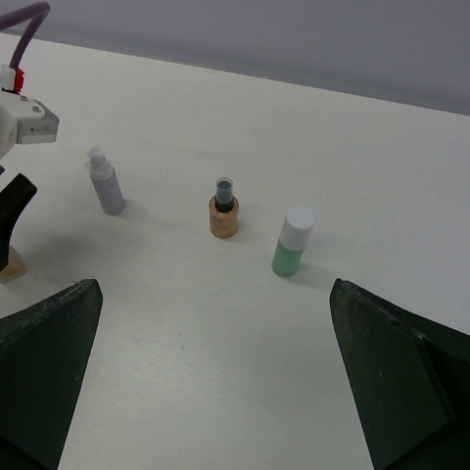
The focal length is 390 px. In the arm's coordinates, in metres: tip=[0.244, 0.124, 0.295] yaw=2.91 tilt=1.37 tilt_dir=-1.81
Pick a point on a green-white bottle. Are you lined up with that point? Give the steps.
Green-white bottle: at (298, 227)
Spot straight below the gripper: (215, 392)
Gap right in the image ≈ 0.082 m
Gap up in the image ≈ 0.137 m
Image right, in the arm's axes = (cos(yaw), sin(yaw)) = (cos(2.91), sin(2.91)) = (-0.973, 0.230)
Image up, in the arm's axes = (-sin(yaw), cos(yaw)) = (-0.230, -0.973)
Move = gap right * image right + gap up * image up = 0.082 * (-0.973, 0.230) + 0.137 * (-0.230, -0.973) = (-0.111, -0.114) m
Goal = tip + move = (0.244, 0.124) + (-0.111, -0.114) = (0.133, 0.010) m
Distance to move = sqrt((-0.111)^2 + (-0.114)^2) = 0.159 m
Lined up (within 0.02 m)? 0.159 >= 0.02, so no
